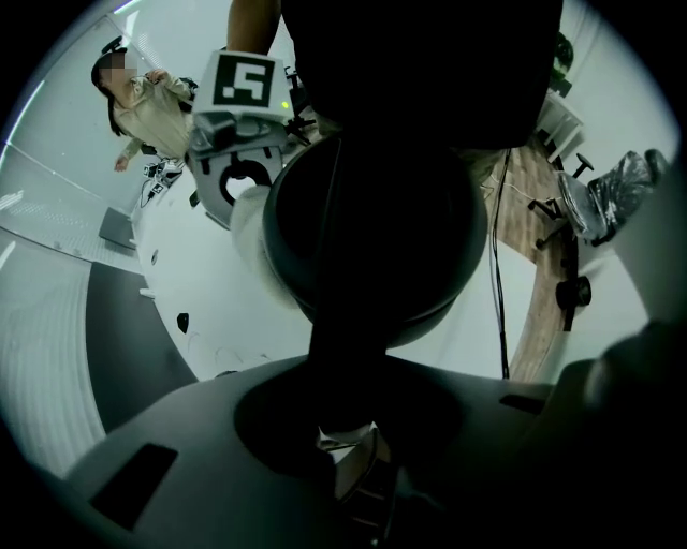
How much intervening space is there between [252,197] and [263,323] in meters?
0.23

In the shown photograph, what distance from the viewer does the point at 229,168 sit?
0.12 m

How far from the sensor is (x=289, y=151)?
149.4 cm

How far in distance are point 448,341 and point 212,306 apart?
482mm

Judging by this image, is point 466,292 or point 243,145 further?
point 466,292

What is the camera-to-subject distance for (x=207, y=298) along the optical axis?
1.065 ft

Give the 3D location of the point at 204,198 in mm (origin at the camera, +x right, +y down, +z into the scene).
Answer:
(-128, -71, 116)

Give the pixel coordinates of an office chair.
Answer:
[569, 216]

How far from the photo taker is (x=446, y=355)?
21.5 centimetres

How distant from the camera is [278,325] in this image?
0.28 m

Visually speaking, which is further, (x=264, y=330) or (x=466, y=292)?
(x=264, y=330)

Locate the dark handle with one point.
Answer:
(348, 354)

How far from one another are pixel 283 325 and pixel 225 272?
0.20 m

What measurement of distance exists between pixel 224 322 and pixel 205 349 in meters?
0.10

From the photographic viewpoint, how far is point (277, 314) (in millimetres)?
282

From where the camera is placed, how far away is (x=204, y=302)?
32.4 centimetres

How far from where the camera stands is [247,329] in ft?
0.94

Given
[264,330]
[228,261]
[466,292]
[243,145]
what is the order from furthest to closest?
1. [228,261]
2. [264,330]
3. [466,292]
4. [243,145]

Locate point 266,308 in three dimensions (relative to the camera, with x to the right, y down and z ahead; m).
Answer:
(-0.143, 0.064, 0.289)
